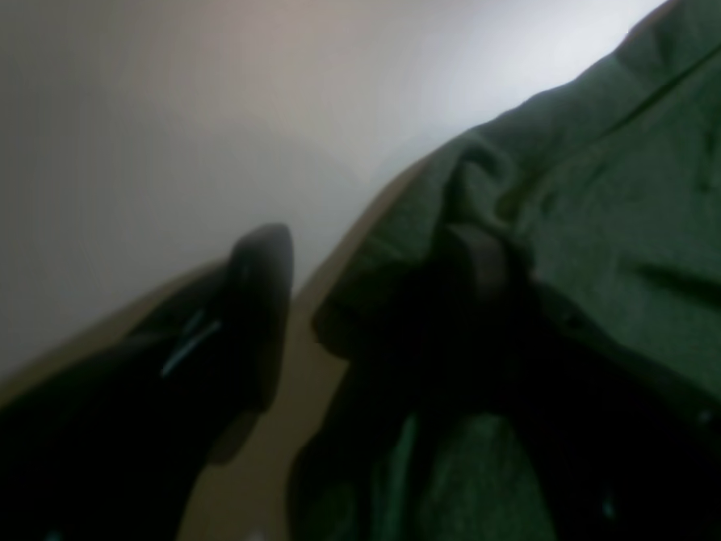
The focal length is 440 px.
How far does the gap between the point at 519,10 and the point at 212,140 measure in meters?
0.107

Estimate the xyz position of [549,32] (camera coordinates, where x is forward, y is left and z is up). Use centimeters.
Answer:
(14.4, -6.3, 7.9)

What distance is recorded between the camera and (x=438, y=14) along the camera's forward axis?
5.07 inches

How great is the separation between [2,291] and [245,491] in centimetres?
6.8

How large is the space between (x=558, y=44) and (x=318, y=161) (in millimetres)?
96

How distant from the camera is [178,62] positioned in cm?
10.3

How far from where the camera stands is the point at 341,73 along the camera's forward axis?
11.8cm

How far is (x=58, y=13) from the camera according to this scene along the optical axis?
9.5 cm

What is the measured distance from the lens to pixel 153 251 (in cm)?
10.0

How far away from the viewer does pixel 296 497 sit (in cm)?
10.5

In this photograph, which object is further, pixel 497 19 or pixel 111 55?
pixel 497 19

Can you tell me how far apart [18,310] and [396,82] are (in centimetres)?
10.5

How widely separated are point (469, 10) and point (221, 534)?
16.1 cm

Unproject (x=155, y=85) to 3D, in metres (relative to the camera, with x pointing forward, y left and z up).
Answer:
(0.102, 0.046, 0.042)

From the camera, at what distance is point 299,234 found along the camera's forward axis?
111 mm

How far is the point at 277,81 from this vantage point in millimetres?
111

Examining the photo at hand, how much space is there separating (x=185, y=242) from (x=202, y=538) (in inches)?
2.84

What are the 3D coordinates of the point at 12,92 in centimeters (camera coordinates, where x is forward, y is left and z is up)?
(9.2, 7.1, 3.6)

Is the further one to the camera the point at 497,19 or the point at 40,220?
the point at 497,19

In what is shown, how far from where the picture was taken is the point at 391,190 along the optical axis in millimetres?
120
